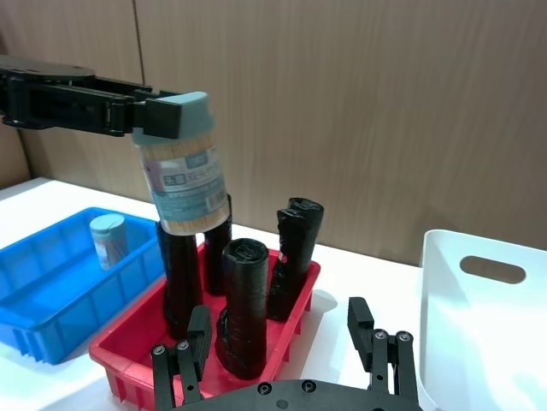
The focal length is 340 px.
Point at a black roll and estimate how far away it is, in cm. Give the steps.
Location: (240, 344)
Opposite edges: (225, 308), (265, 309)
Apparent span = √((265 - 225)² + (309 - 308)²) = 40 px
True span ≈ 4.1 cm
Depth = focal length · true span / apparent span = 340 · 4.1 / 40 = 34.8 cm
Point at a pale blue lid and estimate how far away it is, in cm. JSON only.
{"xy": [197, 119], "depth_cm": 18.9}
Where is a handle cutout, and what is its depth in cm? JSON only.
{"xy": [475, 265], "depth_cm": 55.0}
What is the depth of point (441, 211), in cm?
53.9
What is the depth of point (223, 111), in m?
0.620
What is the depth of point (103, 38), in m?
0.652
